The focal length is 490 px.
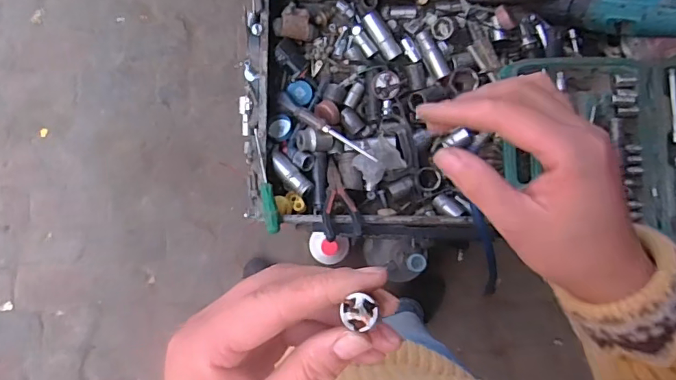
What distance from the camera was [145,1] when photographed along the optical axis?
1390 mm

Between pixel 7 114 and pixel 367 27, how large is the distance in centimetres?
120.7

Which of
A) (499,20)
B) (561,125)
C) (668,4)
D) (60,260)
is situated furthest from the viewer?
(60,260)

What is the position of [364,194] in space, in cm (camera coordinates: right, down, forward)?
(3.6, 0.7, 73.8)

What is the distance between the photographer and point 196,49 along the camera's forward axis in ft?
4.497

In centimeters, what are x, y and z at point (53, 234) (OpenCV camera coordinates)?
(-83.4, 12.9, 135.1)

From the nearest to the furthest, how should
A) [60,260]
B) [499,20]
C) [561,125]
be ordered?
[561,125] < [499,20] < [60,260]

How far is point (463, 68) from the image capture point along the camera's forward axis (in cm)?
72.1

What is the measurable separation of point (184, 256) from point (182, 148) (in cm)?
31.1

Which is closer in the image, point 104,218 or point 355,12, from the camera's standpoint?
point 355,12

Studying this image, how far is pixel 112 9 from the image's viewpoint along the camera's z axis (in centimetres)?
138.8

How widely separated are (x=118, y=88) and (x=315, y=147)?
90.9 cm

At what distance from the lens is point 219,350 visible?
0.642 ft

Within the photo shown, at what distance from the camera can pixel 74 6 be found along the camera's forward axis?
1.381m

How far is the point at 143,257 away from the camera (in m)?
1.373

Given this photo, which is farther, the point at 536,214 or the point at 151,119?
the point at 151,119

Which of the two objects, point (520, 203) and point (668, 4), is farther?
point (668, 4)

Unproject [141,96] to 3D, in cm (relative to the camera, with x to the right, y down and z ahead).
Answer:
(-57.1, -27.1, 136.9)

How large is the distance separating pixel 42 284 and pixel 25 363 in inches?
8.92

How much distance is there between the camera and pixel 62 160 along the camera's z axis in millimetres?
1367

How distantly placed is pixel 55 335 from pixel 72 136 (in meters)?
0.575

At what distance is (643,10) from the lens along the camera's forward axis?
0.642m

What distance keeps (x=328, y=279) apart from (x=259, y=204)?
1.600 ft
